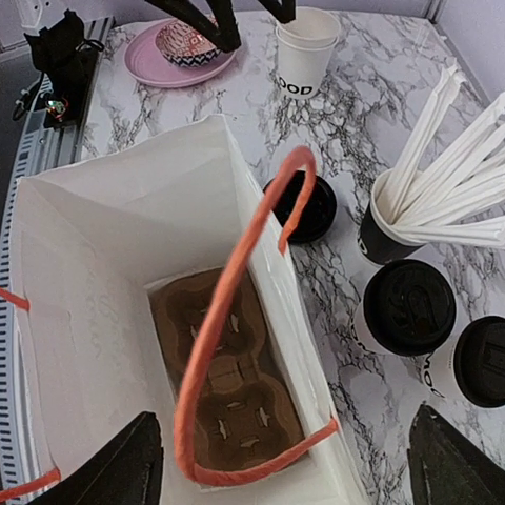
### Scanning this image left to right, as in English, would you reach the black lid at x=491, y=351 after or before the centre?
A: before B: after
B

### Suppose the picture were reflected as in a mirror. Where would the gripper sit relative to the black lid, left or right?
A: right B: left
A

